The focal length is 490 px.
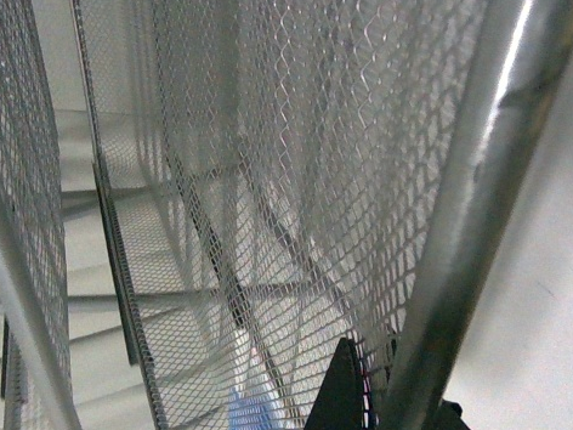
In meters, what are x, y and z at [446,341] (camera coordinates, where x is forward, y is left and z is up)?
(0.067, -0.023, -0.018)

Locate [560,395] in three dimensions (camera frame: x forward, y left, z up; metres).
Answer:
(0.167, -0.099, -0.065)

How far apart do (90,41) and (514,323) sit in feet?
1.096

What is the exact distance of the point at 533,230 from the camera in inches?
6.69

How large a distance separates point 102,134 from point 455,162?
375 mm

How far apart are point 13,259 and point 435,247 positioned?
8.6 cm

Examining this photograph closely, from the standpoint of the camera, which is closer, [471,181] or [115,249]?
[471,181]

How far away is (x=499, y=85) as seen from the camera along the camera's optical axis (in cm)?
6.1

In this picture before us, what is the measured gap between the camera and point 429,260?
0.067 metres

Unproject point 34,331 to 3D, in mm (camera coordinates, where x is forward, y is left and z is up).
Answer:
(112, 58, -27)

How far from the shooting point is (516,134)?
0.061 metres

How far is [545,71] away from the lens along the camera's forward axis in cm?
6.0

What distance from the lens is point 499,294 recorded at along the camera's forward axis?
0.617ft

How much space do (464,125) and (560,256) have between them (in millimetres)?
122

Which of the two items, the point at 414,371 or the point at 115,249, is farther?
the point at 115,249

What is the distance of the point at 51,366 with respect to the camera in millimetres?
118

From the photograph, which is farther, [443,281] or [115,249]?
[115,249]

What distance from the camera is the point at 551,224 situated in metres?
0.163

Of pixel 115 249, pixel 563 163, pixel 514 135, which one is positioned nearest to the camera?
pixel 514 135

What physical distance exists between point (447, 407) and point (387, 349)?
0.049ft

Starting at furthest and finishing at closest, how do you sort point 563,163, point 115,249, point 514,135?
1. point 115,249
2. point 563,163
3. point 514,135

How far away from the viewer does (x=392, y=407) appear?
7.3 centimetres
